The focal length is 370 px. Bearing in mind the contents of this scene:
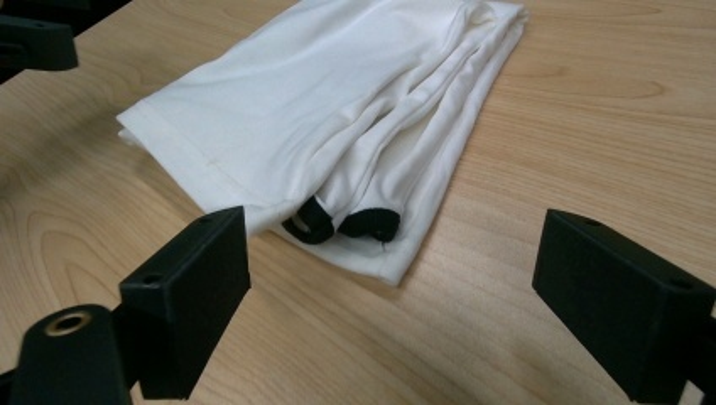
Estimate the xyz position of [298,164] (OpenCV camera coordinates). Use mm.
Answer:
(-24, -15, 147)

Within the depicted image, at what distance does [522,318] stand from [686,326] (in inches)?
2.36

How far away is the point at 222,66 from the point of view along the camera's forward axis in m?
0.226

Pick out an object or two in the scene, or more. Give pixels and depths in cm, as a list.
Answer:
- cloth (328, 110): 17.1 cm

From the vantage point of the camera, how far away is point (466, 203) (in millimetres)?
152

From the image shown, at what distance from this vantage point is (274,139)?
176mm

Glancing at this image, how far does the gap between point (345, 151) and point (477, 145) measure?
0.064 meters

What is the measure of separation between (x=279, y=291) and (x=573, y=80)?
17.3cm

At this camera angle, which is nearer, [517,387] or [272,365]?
[517,387]

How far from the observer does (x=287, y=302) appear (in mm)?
147

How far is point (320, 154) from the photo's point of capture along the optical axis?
0.481ft

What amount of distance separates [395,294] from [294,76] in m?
0.134

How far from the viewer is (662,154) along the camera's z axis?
146 mm

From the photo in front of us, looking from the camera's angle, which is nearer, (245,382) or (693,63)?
(245,382)

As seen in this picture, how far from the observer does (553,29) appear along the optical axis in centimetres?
20.9

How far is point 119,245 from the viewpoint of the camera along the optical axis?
0.629 feet

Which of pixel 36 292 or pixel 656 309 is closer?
pixel 656 309

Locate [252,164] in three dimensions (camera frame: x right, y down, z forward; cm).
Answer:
(-4.9, -1.7, 17.0)
